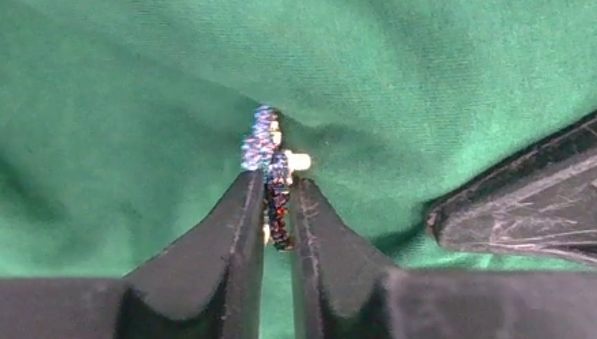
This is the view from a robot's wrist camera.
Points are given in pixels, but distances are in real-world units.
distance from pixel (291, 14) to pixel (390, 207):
53 millimetres
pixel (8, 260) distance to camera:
202 millimetres
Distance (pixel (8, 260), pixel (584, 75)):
186 millimetres
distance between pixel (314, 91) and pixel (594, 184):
62 millimetres
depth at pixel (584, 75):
117 millimetres
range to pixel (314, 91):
133 millimetres
